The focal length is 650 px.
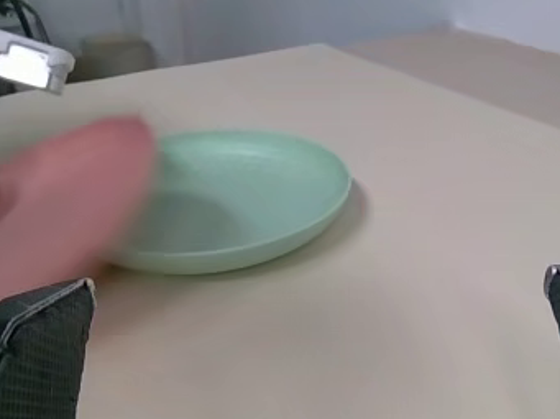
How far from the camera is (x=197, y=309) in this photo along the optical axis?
0.335 m

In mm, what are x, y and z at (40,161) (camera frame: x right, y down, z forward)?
(-146, -29, 396)

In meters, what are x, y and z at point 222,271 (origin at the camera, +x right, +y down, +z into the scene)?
(-0.031, 0.035, 0.357)

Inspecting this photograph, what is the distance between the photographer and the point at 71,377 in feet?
0.282

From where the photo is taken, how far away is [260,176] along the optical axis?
0.465m

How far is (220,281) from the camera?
0.357m

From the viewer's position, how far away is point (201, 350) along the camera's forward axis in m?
0.306

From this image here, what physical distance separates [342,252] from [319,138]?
185mm

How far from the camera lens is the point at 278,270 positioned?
1.199 ft

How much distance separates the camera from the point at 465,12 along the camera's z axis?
34.52 inches

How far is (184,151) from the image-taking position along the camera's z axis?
48.8cm

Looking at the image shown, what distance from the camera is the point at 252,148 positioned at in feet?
1.595

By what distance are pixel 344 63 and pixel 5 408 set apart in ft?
2.445

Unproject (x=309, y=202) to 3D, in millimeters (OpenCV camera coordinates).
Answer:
(19, -3, 421)
